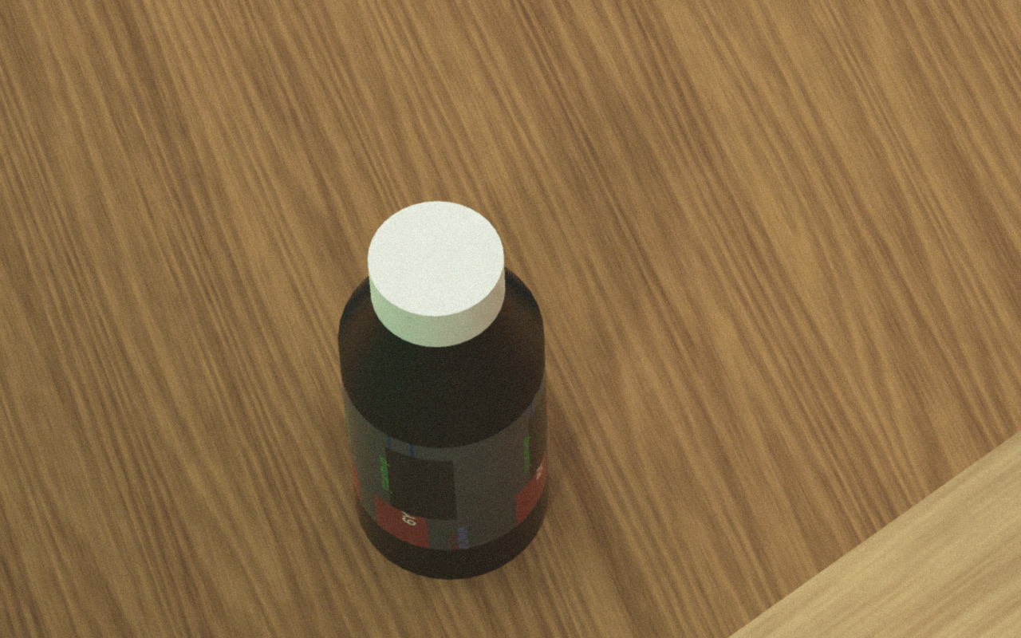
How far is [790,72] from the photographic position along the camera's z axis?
3.454ft

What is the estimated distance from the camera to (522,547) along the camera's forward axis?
979mm

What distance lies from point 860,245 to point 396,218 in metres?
0.17

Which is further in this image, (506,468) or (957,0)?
(957,0)

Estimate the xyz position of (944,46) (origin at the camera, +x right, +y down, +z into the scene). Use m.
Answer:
(0.112, -0.070, 1.056)

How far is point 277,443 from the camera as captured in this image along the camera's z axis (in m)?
1.00

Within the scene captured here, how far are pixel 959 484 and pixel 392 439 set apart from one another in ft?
1.17

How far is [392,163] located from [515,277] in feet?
0.39

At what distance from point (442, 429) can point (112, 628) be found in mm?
109

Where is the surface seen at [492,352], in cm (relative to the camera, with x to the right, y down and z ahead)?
(-0.4, 0.7, 90.9)

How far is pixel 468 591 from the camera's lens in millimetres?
975

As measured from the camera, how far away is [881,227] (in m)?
1.03

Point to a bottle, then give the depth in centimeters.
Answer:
(445, 396), 91.0 centimeters

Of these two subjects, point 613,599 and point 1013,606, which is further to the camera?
point 613,599

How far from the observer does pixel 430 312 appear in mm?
891

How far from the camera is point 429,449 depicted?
0.92 metres

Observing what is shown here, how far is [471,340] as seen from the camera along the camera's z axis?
90.5 centimetres

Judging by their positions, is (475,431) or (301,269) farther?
(301,269)
